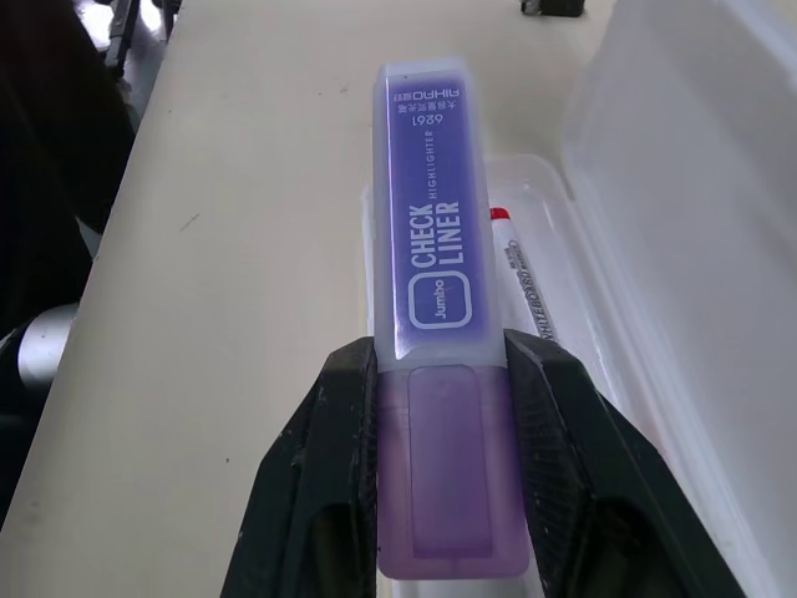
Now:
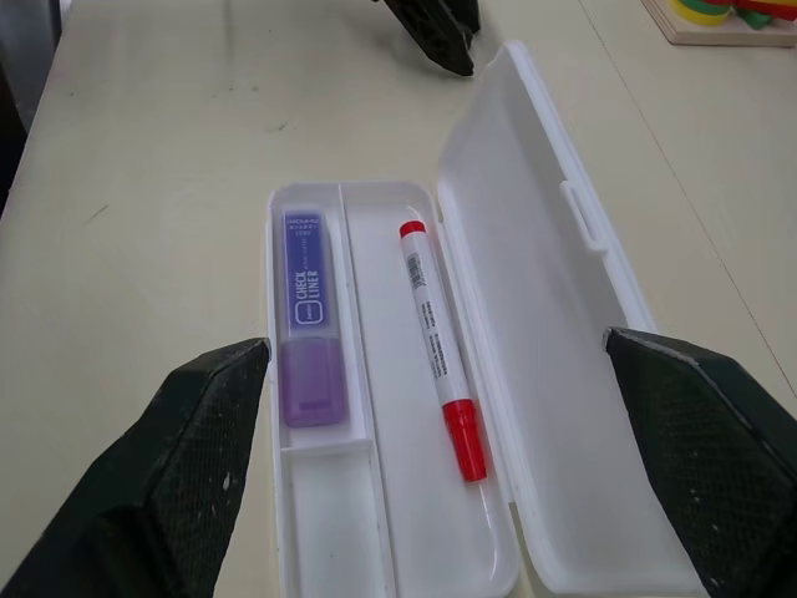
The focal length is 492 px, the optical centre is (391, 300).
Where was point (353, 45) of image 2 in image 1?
[450, 31]
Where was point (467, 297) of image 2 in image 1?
[616, 286]
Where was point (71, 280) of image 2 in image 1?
[169, 293]
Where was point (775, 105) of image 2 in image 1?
out of view
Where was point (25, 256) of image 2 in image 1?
[127, 271]
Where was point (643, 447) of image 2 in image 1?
on the gripper
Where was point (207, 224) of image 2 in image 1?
[304, 226]
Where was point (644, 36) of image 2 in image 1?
out of view
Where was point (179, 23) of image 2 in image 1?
[273, 36]
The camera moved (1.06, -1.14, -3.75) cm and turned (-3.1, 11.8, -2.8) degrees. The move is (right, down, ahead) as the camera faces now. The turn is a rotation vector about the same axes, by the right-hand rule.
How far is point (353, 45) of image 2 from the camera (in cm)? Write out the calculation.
In image 1: (450, 31)
Lens distortion: small
Without the rotation = (450, 31) rotated by (3.1, -11.8, 2.8) degrees = (363, -2)
Shift in y = -2 - 45 = -47 px
Pixels from centre = -2 - 300 = -302 px
Depth = (focal length * move down - pixels from centre * move ahead) / shift = (492 * (-1.14) - (-302) * (-3.75)) / (-47) = (-560.88 - 1132.5) / (-47) = -1693.38 / (-47) = 36.0 cm
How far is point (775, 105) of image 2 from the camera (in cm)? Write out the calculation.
In image 1: out of view, so can't triangulate
Depth by eye ~ 39.0 cm
